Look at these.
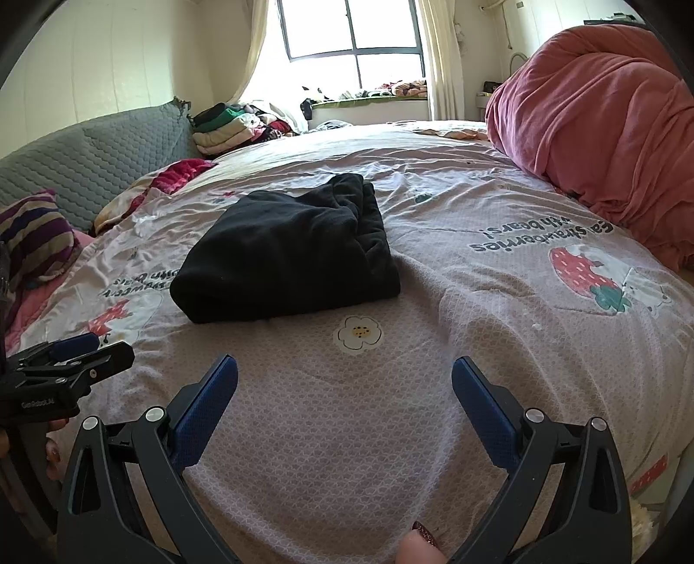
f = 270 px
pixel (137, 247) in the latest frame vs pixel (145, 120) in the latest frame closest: pixel (137, 247) in the latest frame
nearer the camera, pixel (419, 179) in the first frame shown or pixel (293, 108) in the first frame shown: pixel (419, 179) in the first frame shown
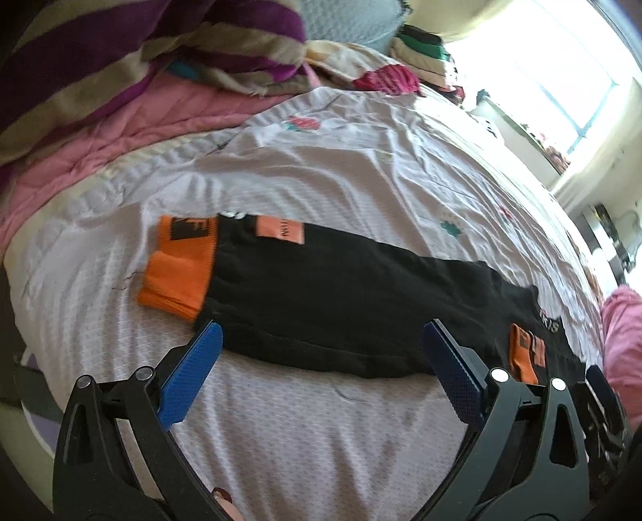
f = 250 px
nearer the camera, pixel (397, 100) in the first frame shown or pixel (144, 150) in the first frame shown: pixel (144, 150) in the first frame shown
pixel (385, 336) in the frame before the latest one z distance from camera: 17.9 centimeters
